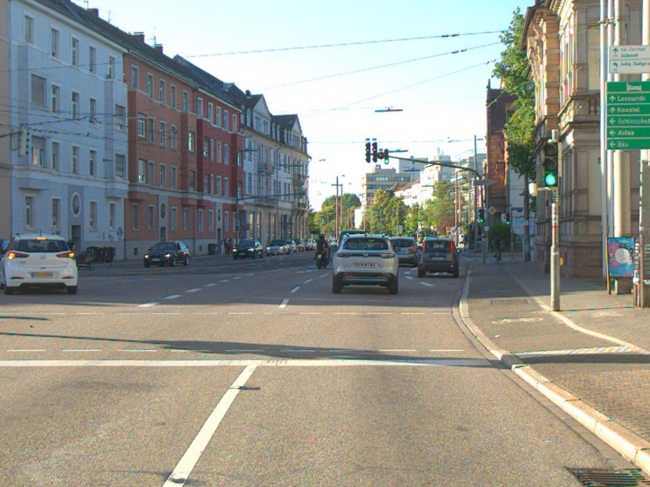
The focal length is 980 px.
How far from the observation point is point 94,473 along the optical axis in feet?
20.7

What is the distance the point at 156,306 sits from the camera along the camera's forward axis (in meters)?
20.0

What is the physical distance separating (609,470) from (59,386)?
5.48 meters

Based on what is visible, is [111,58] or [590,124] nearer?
[590,124]

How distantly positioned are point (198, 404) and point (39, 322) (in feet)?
27.5

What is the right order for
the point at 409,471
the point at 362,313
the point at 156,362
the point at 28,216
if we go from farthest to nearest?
the point at 28,216 → the point at 362,313 → the point at 156,362 → the point at 409,471

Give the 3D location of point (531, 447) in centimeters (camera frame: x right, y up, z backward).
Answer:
(156, -146, -734)

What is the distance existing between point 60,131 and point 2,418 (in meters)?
56.3

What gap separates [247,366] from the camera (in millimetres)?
11409

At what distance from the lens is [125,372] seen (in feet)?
35.1

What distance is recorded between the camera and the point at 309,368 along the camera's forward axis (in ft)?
37.0

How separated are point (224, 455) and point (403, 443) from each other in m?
1.39

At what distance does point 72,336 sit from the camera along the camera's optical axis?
14344 mm

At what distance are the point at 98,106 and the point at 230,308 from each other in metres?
51.6

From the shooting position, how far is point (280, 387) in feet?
32.4

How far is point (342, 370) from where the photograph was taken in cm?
1127

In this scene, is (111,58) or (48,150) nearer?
(48,150)

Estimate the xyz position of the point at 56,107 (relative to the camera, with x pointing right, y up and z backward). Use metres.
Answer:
(-16.91, 8.20, -62.02)

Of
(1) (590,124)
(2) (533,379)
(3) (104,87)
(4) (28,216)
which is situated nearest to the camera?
(2) (533,379)

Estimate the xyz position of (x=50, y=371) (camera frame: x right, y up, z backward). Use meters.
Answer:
(-2.98, -1.33, -10.71)

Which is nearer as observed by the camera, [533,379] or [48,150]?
[533,379]

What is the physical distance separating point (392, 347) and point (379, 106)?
4348 centimetres

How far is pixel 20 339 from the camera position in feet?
45.2
